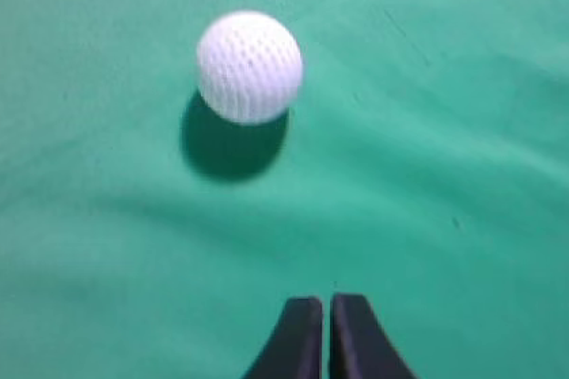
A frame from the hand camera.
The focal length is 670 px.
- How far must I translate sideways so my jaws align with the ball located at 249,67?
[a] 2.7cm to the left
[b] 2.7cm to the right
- [a] 2.7cm to the left
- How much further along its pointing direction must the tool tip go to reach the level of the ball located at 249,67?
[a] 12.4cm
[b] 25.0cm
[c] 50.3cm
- [a] 12.4cm
